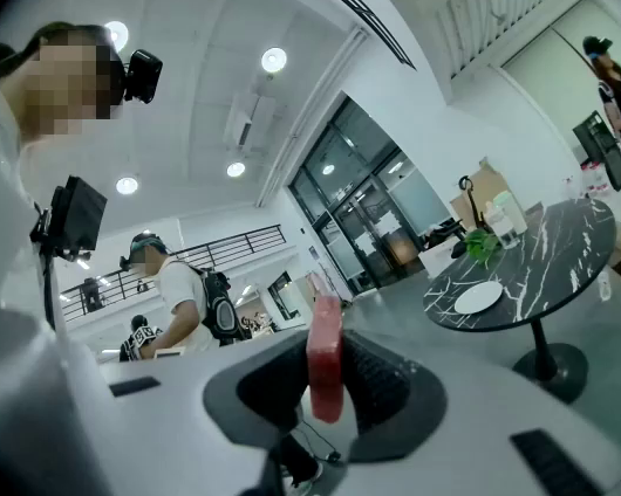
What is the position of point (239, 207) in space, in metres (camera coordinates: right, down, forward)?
(-2.482, -1.396, 5.910)

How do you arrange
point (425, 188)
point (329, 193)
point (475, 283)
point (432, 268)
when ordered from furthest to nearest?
point (329, 193) > point (425, 188) > point (432, 268) > point (475, 283)

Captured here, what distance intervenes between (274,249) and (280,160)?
2740 millimetres

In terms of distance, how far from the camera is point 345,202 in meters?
4.557

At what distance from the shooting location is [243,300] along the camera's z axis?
20.286ft

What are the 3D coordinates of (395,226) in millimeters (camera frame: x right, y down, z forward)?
(1948, -496, 3777)

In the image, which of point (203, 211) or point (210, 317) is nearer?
point (210, 317)

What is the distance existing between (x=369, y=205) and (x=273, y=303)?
15.915ft

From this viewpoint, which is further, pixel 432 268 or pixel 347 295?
pixel 347 295

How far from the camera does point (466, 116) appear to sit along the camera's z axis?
1.855 metres

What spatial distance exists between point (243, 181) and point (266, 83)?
126.99 inches

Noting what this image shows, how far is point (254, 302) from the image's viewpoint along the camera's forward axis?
6.340 m

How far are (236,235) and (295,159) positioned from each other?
115.44 inches

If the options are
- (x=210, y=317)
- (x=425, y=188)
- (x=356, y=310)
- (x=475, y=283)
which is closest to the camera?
(x=475, y=283)

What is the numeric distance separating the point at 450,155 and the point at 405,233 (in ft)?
6.110

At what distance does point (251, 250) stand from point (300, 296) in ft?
6.743

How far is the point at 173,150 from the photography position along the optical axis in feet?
12.145

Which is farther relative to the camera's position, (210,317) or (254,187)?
(254,187)

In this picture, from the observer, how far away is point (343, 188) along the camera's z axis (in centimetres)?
453.5

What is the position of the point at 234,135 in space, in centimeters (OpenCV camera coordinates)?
(-188.1, -273.4, 372.5)

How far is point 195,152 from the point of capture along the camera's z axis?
13.448ft

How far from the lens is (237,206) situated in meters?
5.830

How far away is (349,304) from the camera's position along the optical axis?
4.746 meters
